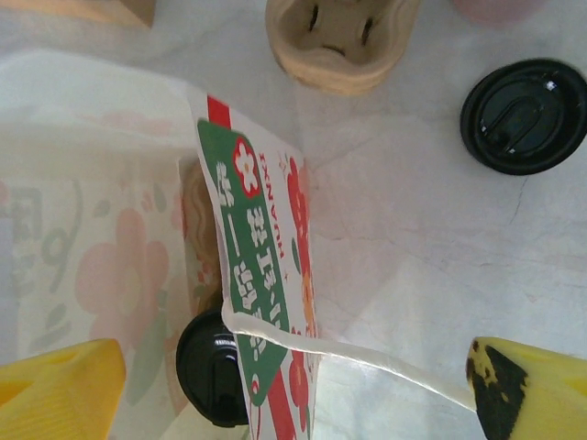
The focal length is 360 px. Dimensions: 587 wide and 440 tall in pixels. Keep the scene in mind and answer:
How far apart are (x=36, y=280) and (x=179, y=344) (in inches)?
4.50

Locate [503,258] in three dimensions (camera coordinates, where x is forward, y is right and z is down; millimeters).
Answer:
(336, 201, 35)

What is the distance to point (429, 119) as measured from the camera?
1.104 ft

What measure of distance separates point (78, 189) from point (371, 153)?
24.9 cm

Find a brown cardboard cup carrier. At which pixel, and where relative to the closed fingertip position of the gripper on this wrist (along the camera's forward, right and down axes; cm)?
[339, 41], offset (20.6, 4.1, -18.5)

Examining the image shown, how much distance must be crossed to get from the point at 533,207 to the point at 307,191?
0.685 ft

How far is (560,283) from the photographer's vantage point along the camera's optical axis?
33.0cm

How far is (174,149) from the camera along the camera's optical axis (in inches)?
12.01

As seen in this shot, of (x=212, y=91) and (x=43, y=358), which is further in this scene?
(x=212, y=91)

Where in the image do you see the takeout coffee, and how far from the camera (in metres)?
(209, 368), 0.253 metres

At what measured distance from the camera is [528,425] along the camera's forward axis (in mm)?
70

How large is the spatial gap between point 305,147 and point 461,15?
18.5 cm

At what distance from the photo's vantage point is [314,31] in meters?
0.30

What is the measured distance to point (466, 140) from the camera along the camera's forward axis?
30.6 centimetres

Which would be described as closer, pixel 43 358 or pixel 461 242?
pixel 43 358

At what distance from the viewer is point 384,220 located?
0.35 m

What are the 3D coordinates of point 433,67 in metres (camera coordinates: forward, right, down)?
(0.333, 0.134, -0.143)

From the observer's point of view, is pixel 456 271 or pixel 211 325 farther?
pixel 456 271

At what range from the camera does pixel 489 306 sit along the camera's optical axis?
340 millimetres
